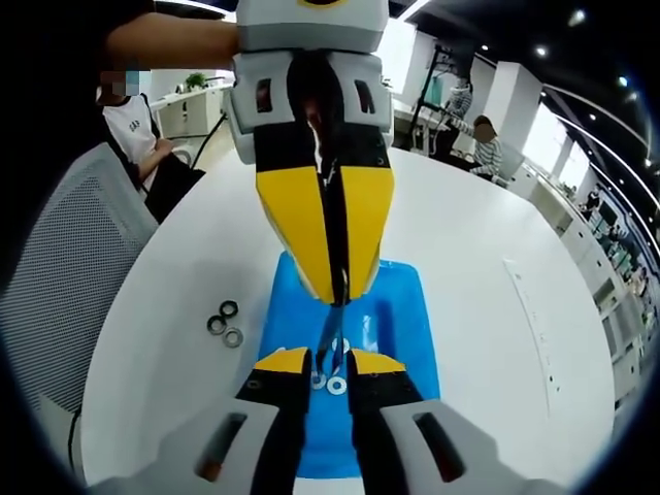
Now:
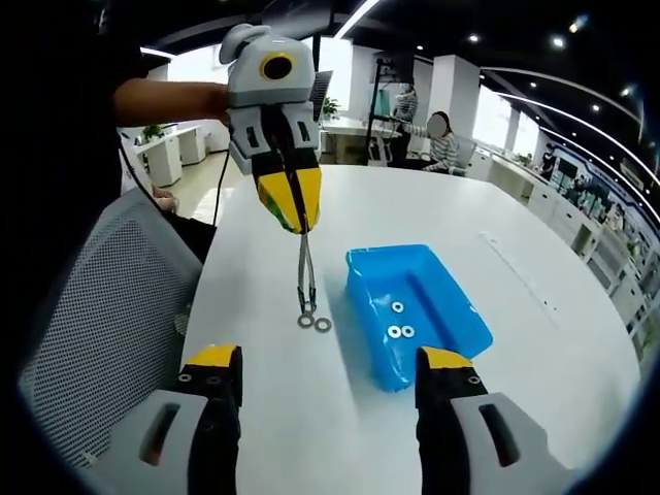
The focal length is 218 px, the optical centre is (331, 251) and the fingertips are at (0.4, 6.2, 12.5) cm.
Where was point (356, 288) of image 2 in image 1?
[287, 301]
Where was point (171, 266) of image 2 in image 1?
[122, 237]
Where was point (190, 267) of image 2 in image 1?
[144, 237]
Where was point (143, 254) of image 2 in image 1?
[96, 220]
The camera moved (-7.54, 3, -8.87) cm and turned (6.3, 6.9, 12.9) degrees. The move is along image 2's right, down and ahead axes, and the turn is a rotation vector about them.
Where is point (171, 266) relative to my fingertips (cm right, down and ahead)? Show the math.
In image 1: (122, 237)
Lens distortion: too large to triangulate
Depth ≈ 24.3 cm
Right of the camera ≈ -22.2 cm
Down from the camera ≈ 2.0 cm
From the fingertips = (right, down, depth) − fingertips = (-22.2, 2.0, 24.3) − (0.4, 6.2, 12.5) = (-22.6, -4.2, 11.8) cm
Would the fingertips close on that exact spot? no
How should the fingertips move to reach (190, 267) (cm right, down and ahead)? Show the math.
In image 1: (144, 237)
Lens distortion: too large to triangulate
Depth ≈ 27.8 cm
Right of the camera ≈ -21.3 cm
Down from the camera ≈ 2.4 cm
From the fingertips = (right, down, depth) − fingertips = (-21.3, 2.4, 27.8) − (0.4, 6.2, 12.5) = (-21.7, -3.8, 15.3) cm
Would the fingertips close on that exact spot? no
